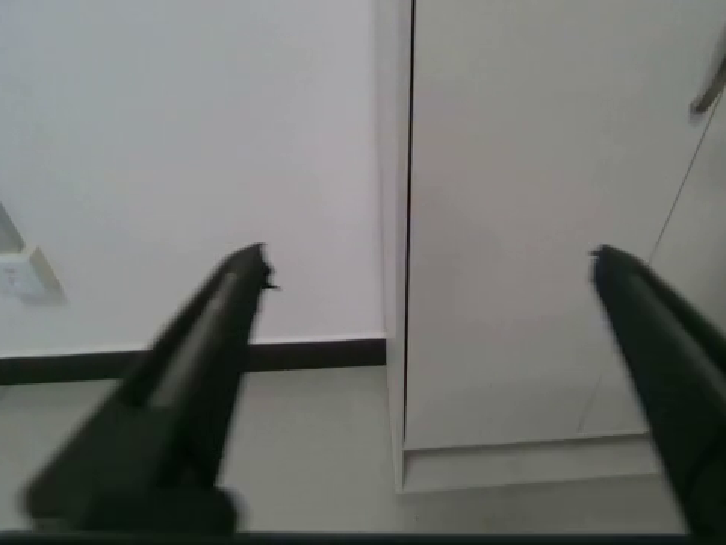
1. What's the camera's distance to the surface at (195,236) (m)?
approx. 0.656 m
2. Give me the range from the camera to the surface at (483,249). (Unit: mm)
approx. 389 mm
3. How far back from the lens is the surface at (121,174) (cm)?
approx. 60.1 cm
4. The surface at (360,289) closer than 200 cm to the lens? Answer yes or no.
yes
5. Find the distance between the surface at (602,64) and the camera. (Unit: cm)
approx. 30.3 cm
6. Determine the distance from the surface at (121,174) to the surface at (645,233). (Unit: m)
approx. 0.562 m
